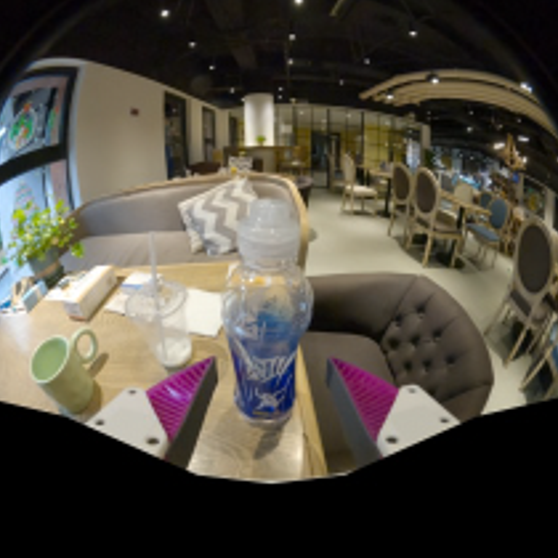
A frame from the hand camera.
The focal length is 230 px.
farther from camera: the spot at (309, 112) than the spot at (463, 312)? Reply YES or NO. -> YES.
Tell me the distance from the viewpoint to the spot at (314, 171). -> I'd estimate 5.8 m.
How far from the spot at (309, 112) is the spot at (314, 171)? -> 1.7 m
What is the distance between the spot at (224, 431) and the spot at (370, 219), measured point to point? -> The distance is about 3.8 m.
